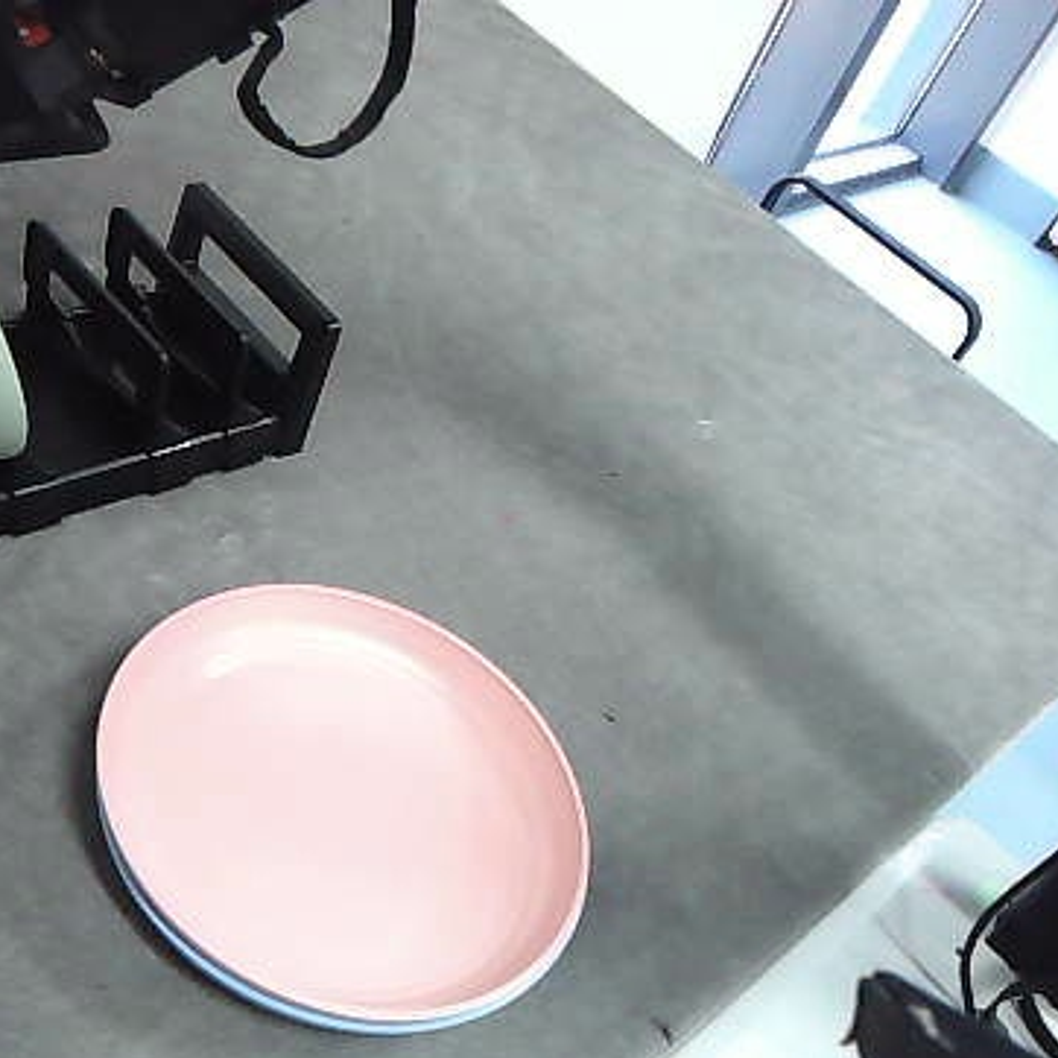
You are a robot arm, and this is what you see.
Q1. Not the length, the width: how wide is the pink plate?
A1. 20.1 cm

